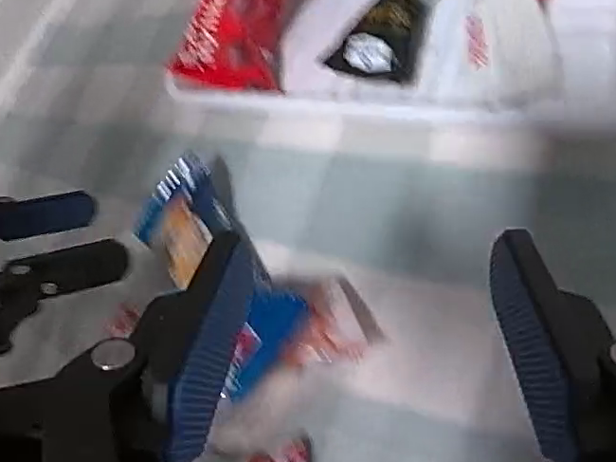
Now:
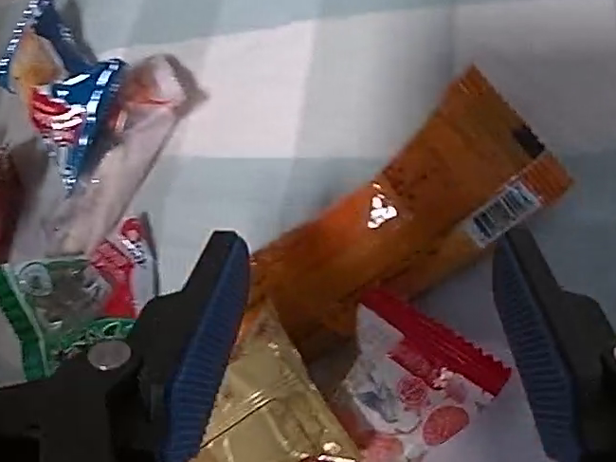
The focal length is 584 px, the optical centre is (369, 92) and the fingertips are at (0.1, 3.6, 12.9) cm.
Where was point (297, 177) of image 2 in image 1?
[472, 444]
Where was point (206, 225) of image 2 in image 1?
out of view
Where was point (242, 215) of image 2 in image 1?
out of view
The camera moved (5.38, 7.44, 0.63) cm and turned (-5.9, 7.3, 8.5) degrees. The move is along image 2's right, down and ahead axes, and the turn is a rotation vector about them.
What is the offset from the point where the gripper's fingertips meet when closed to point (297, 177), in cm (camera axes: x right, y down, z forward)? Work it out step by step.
In image 1: (472, 444)
Lens distortion: too large to triangulate
Depth ≈ 19.0 cm
Right of the camera = (x - centre x) · depth / focal length = (297 - 369) · 19.0 / 584 = -2.3 cm
Down from the camera = (y - centre y) · depth / focal length = (177 - 92) · 19.0 / 584 = 2.8 cm
From the fingertips = (right, down, depth) - fingertips = (-2.3, 2.8, 19.0) - (0.1, 3.6, 12.9) = (-2.4, -0.8, 6.1) cm
Is that point where the fingertips would close? no
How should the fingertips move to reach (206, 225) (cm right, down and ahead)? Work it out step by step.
In image 1: out of view, so can't triangulate
Depth ≈ 19.6 cm
Right of the camera ≈ -5.7 cm
Down from the camera ≈ 4.7 cm
From the fingertips = (right, down, depth) - fingertips = (-5.7, 4.7, 19.6) - (0.1, 3.6, 12.9) = (-5.8, 1.1, 6.7) cm
Is that point where the fingertips would close? no
